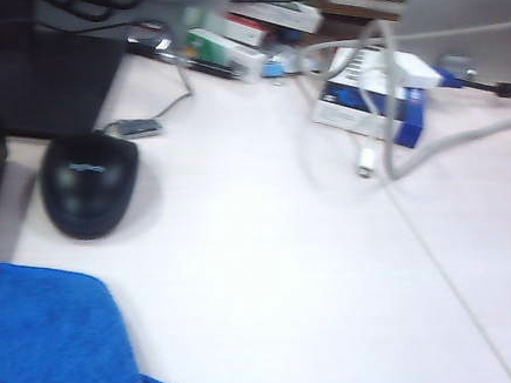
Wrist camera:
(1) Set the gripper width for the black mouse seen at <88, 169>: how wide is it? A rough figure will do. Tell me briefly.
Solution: About 2 inches across.
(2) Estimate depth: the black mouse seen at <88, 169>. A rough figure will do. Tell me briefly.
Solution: Estimated at 13 inches.
